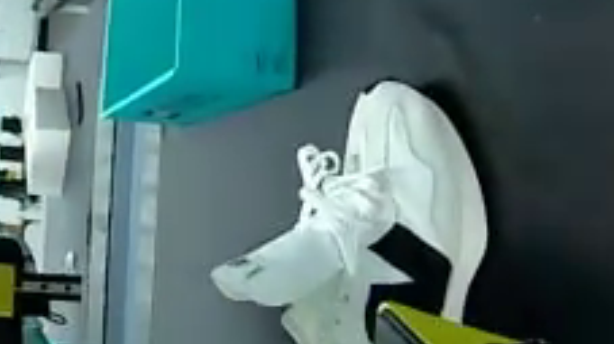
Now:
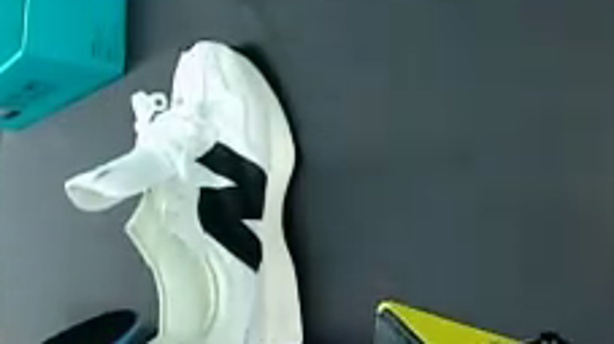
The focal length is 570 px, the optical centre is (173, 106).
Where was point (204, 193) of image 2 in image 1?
[374, 290]
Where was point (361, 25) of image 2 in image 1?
[585, 87]
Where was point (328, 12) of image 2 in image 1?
[544, 59]
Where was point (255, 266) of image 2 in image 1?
out of view
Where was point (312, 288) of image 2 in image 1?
out of view
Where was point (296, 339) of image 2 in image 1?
out of view
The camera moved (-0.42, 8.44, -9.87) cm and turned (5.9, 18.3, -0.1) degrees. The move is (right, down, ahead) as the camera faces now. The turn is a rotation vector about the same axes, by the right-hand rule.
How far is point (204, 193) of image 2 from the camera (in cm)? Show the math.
Match in image 1: (374, 290)
Lens distortion: too large to triangulate
Estimated depth ~ 43.5 cm
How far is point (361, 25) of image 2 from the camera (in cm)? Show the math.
Match in image 1: (585, 87)
Lens distortion: too large to triangulate
Estimated depth ~ 43.1 cm
